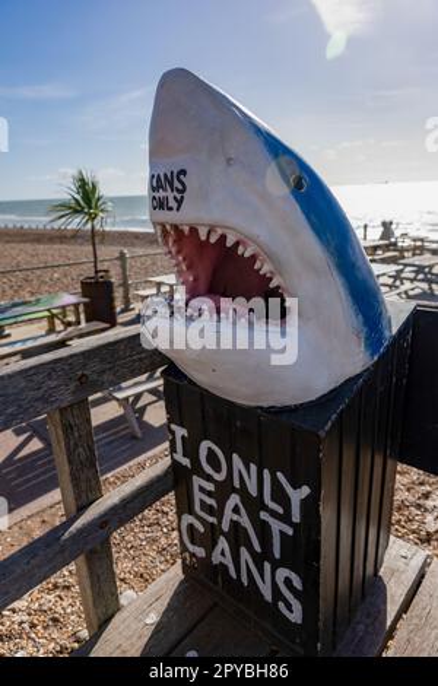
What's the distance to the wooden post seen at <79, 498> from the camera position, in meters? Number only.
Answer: 1.573
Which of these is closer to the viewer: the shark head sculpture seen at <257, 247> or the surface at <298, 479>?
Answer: shark head sculpture seen at <257, 247>
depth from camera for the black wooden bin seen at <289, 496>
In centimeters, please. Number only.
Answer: 140.7
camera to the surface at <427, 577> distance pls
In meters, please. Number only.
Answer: 1.893
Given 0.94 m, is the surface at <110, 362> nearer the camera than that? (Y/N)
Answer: N
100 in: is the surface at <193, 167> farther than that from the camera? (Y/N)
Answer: N
